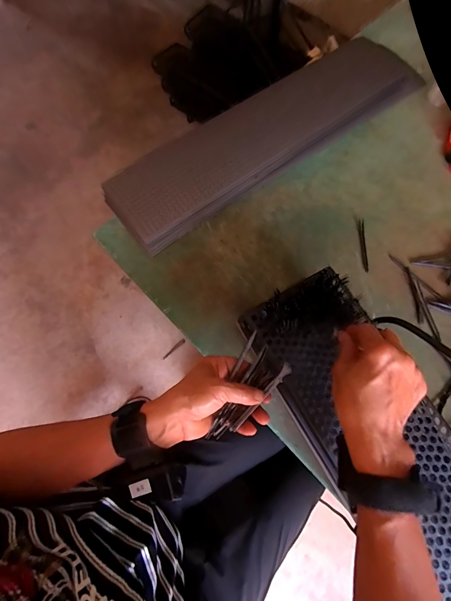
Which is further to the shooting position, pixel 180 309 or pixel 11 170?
pixel 11 170

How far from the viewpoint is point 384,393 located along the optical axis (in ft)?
0.822

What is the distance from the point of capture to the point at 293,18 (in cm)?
110.2

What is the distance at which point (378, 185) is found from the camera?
0.542 metres

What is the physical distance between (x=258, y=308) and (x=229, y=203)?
22.2 cm

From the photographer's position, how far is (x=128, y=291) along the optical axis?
1.097m

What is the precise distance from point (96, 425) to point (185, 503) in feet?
0.743

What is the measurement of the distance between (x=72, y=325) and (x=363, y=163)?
978 millimetres

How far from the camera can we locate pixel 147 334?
1.059 metres

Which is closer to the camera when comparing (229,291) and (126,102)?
(229,291)

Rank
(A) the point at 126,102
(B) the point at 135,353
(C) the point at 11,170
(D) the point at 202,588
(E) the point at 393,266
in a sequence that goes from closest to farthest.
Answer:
(D) the point at 202,588, (E) the point at 393,266, (B) the point at 135,353, (C) the point at 11,170, (A) the point at 126,102

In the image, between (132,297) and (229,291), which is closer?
(229,291)

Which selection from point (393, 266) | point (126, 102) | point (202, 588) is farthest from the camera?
point (126, 102)

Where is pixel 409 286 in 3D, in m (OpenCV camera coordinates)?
(0.302, -0.023, 0.486)

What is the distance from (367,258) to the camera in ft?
1.638

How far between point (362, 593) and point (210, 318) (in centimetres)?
33.5

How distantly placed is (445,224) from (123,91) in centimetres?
148.6

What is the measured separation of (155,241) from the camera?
1.571 ft

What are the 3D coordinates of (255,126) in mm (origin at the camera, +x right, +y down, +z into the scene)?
(54, -312, 530)

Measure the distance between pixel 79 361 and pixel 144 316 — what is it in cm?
27.4

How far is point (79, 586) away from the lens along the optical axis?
0.236 metres

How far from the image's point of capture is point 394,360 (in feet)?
0.827

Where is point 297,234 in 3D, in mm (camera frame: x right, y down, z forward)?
(124, -114, 509)
